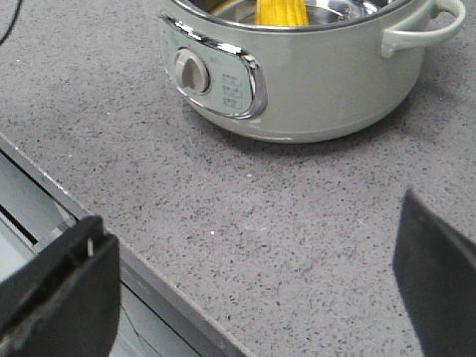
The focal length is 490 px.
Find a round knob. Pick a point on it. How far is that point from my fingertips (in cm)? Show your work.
Where the fingertips would meet: at (256, 247), depth ≈ 11.7 cm
Round knob: at (190, 70), depth ≈ 40.0 cm
Forward = object depth - fingertip depth = 40.0 - 11.7 = 28.3 cm
Right of the fingertips ≈ -4.6 cm
Down from the fingertips ≈ -6.7 cm
Total distance = sqrt(forward^2 + right^2 + down^2) = sqrt(28.3^2 + (-4.6)^2 + (-6.7)^2) = 29.4 cm
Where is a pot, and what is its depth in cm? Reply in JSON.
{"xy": [317, 82], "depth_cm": 37.2}
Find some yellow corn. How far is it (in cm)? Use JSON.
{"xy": [281, 7], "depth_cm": 45.1}
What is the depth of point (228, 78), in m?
0.380
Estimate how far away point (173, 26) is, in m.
0.399
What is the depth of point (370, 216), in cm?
38.7
